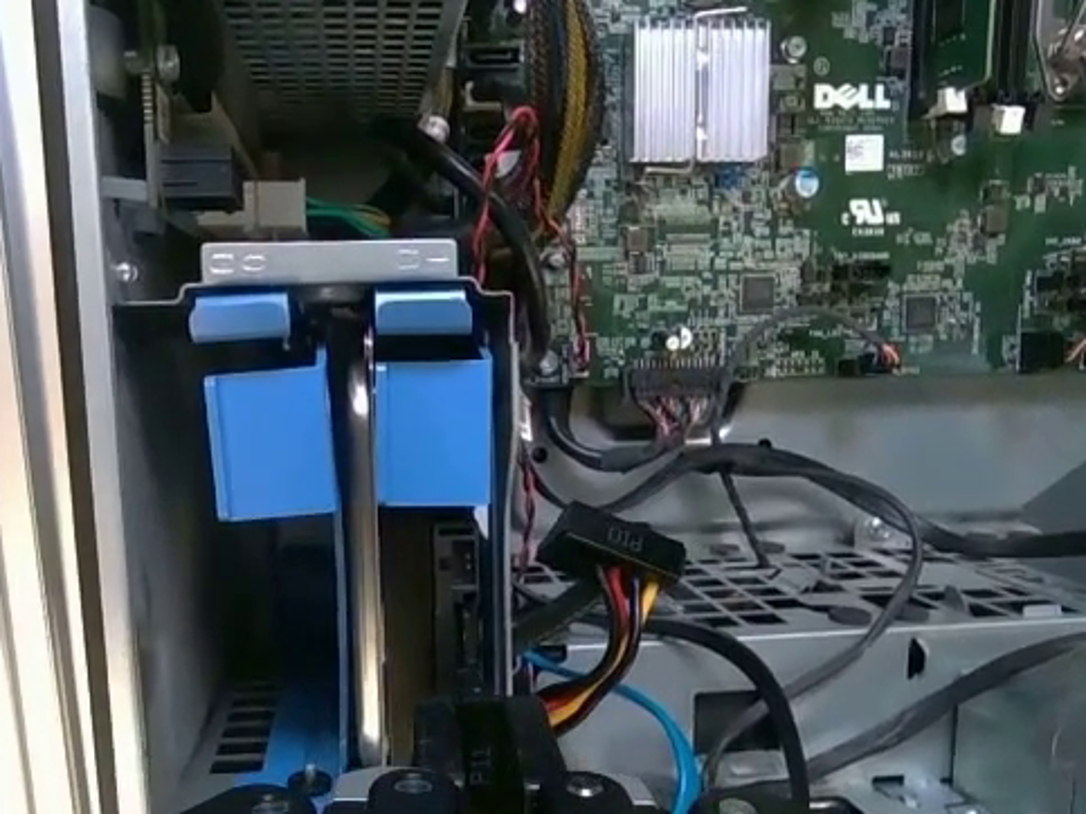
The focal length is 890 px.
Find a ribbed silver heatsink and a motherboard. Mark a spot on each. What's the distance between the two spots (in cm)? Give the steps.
Ribbed silver heatsink: at (695, 102), depth ≈ 28.2 cm
Motherboard: at (916, 207), depth ≈ 29.8 cm
Difference across the image ≈ 8.5 cm
Depth difference = 29.8 − 28.2 = 1.6 cm
Total distance = √(difference across the image² + depth difference²) = √(8.5² + 1.6²) = 8.6 cm
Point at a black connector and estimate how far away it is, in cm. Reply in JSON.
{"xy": [590, 540], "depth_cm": 16.3}
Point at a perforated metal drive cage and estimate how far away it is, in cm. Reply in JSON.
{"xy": [340, 16], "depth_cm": 18.4}
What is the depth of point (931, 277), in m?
0.303
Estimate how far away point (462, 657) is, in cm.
17.1
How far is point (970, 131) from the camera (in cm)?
28.8
